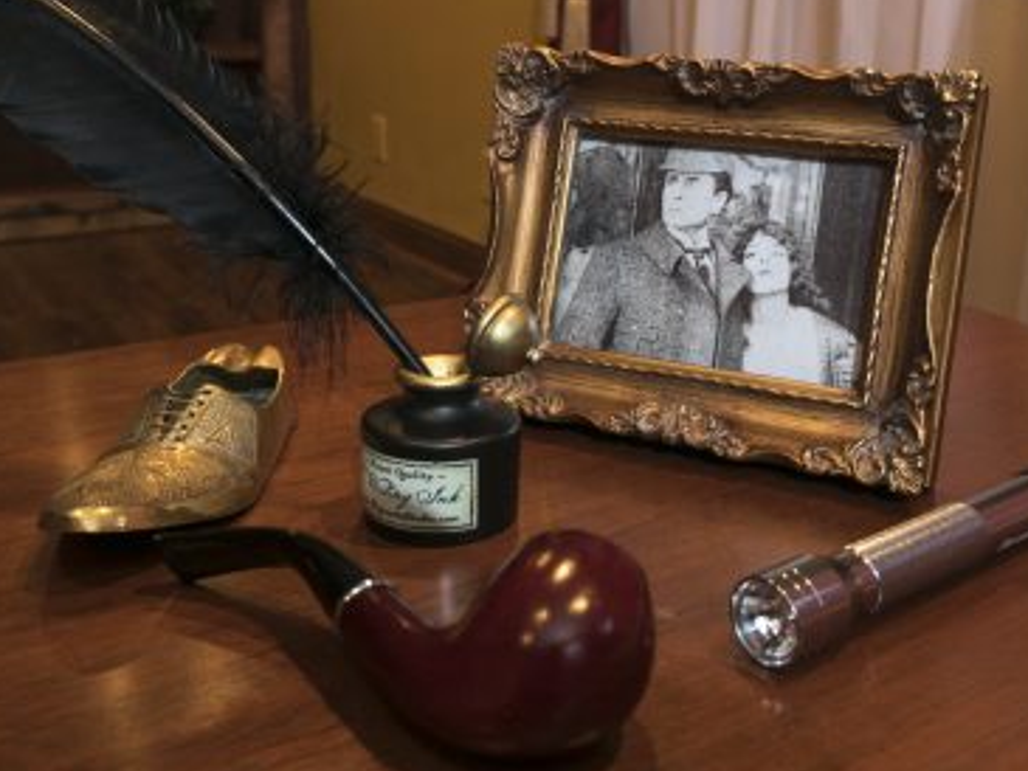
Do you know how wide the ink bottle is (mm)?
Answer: 52
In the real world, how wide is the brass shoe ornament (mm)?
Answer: 49
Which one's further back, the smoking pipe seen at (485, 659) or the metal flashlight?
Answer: metal flashlight
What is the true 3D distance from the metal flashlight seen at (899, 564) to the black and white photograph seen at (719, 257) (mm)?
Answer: 164
